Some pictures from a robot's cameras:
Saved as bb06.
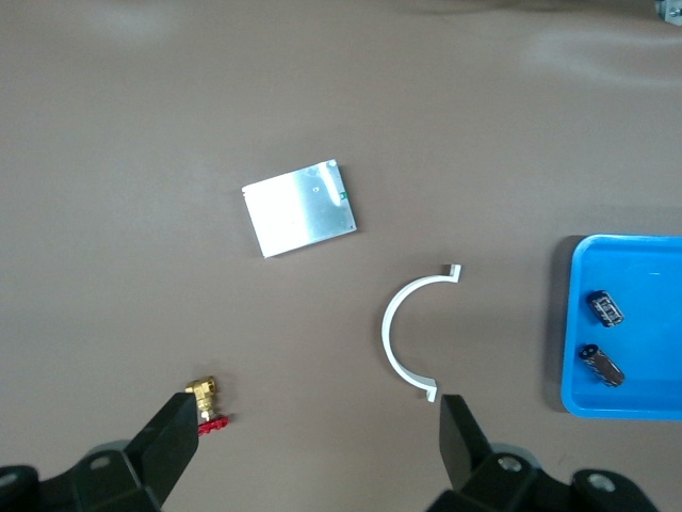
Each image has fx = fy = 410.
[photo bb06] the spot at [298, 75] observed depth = 57.7 cm.
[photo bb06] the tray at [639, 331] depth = 60.9 cm.
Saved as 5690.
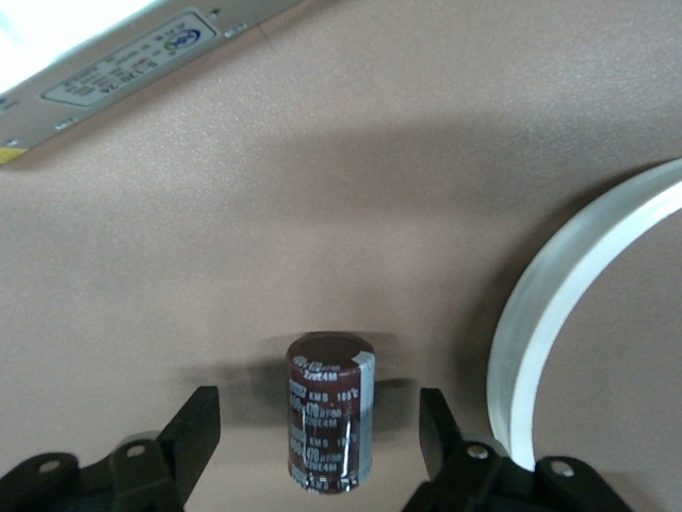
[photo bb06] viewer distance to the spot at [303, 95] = 57.9 cm.
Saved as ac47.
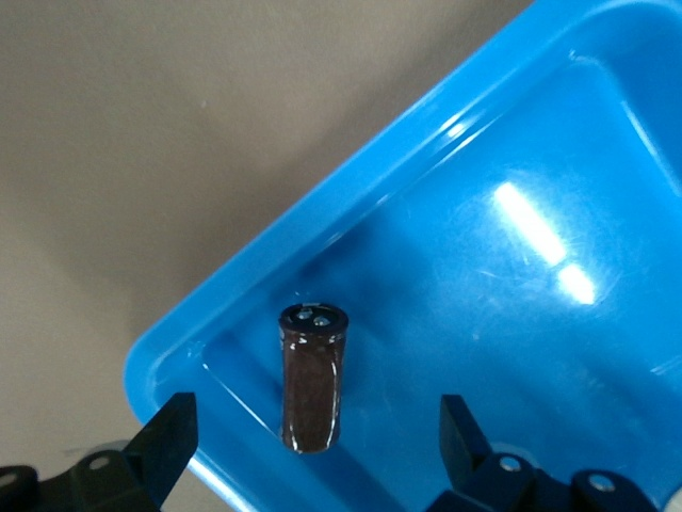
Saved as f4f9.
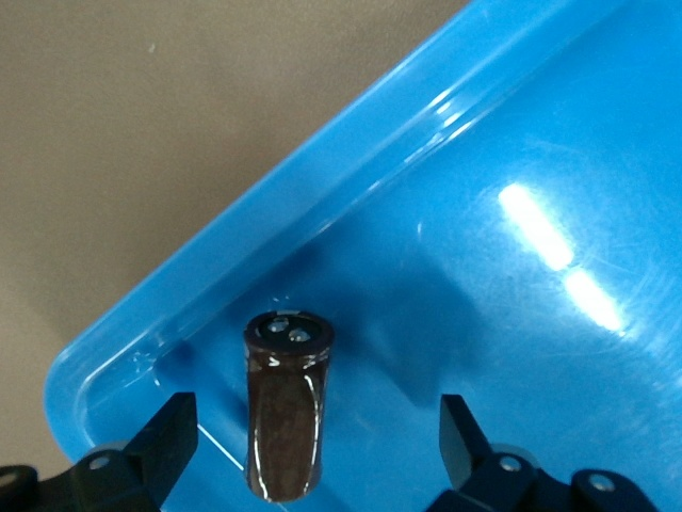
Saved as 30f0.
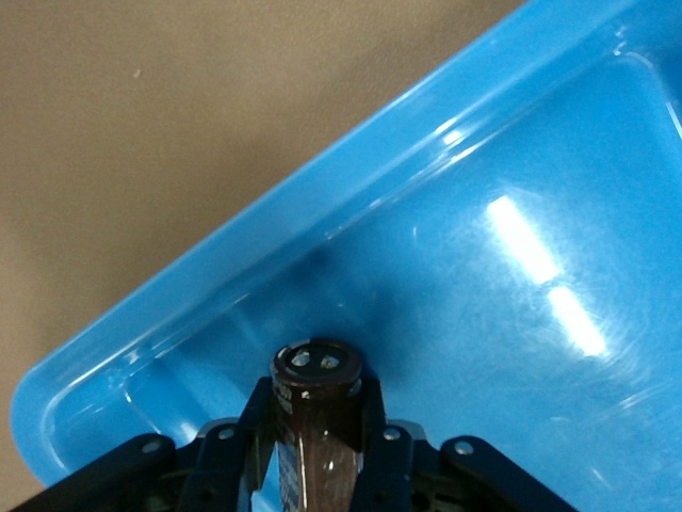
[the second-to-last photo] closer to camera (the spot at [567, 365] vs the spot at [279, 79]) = The spot at [279, 79].
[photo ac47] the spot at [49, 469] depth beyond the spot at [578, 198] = 7.5 cm.
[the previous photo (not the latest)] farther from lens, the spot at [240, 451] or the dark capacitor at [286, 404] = The spot at [240, 451].
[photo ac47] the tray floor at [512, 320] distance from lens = 18.5 cm.
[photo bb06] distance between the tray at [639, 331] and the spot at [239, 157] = 64.0 cm.
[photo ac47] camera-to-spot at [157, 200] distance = 18.2 cm.
